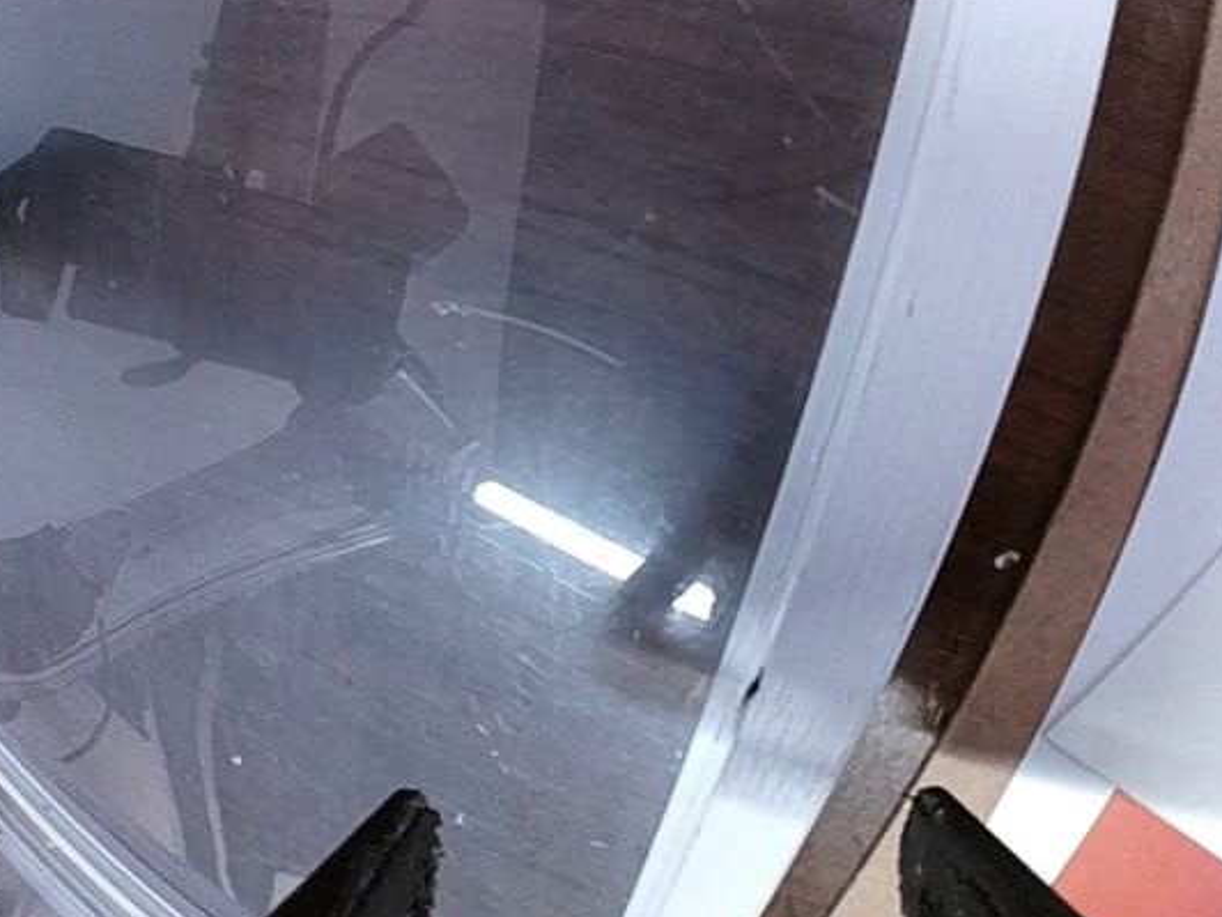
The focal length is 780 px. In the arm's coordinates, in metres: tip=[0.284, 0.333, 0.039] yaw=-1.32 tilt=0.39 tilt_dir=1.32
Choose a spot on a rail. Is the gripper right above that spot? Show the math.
Rail: pixel (683, 899)
Going straight down, the gripper lands at: (700, 780)
Error right in the picture ≈ -0.003 m
Error up in the picture ≈ -0.026 m
Picture right, in the arm's axes = (cos(yaw), sin(yaw)) = (cos(-1.32), sin(-1.32)) = (0.248, -0.969)
Picture up, in the arm's axes = (-sin(yaw), cos(yaw)) = (0.969, 0.248)
Move = error right * picture right + error up * picture up = -0.003 * (0.248, -0.969) + (-0.026) * (0.969, 0.248) = (-0.026, -0.004) m
Target = tip + move = (0.284, 0.333) + (-0.026, -0.004) = (0.258, 0.329) m
Length of the move = sqrt((-0.026)^2 + (-0.004)^2) = 0.026 m
Lined up (within 0.02 m)? 0.026 >= 0.02, so no
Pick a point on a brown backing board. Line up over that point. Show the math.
Brown backing board: pixel (1103, 497)
Going straight down, the gripper lands at: (700, 780)
Error right in the picture ≈ 0.050 m
Error up in the picture ≈ 0.044 m
Picture right, in the arm's axes = (cos(yaw), sin(yaw)) = (cos(-1.32), sin(-1.32)) = (0.248, -0.969)
Picture up, in the arm's axes = (-sin(yaw), cos(yaw)) = (0.969, 0.248)
Move = error right * picture right + error up * picture up = 0.050 * (0.248, -0.969) + 0.044 * (0.969, 0.248) = (0.055, -0.038) m
Target = tip + move = (0.284, 0.333) + (0.055, -0.038) = (0.339, 0.295) m
Length of the move = sqrt(0.055^2 + (-0.038)^2) = 0.067 m
Lined up already (within 0.02 m)? 0.067 >= 0.02, so no
